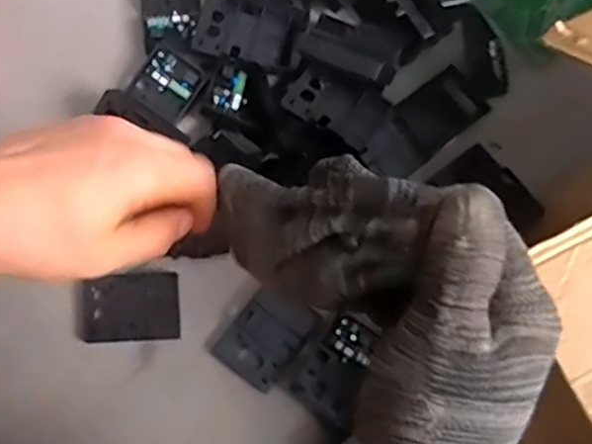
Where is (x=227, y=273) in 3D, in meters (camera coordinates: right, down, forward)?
(-0.092, 0.068, 0.794)

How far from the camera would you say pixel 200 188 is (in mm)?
312

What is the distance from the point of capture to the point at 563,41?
0.704 meters

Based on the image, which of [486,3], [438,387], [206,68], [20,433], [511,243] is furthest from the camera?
[486,3]

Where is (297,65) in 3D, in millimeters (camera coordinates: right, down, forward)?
(0, -212, 831)

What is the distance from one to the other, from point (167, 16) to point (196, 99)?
140mm

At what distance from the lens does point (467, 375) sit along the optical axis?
0.248 m

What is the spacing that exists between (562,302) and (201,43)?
1.774 feet

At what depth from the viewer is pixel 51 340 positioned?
2.424 feet

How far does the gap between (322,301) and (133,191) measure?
10.1 centimetres

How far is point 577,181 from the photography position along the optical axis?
847 mm

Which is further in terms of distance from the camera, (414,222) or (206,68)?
(206,68)

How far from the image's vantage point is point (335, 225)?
276mm

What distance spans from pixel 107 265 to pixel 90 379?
1.710 ft

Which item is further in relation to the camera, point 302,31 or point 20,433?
point 302,31

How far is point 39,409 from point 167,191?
1.862ft

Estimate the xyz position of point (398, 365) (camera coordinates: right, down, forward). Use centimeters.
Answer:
(4.0, 5.8, 25.6)

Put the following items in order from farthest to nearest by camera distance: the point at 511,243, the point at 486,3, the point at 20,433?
the point at 486,3 → the point at 20,433 → the point at 511,243

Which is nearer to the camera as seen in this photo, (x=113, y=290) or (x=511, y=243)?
(x=511, y=243)

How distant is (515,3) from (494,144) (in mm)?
195

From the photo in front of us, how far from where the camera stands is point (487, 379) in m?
0.248

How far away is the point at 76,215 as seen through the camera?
0.264 meters

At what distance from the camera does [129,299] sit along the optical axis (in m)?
0.757
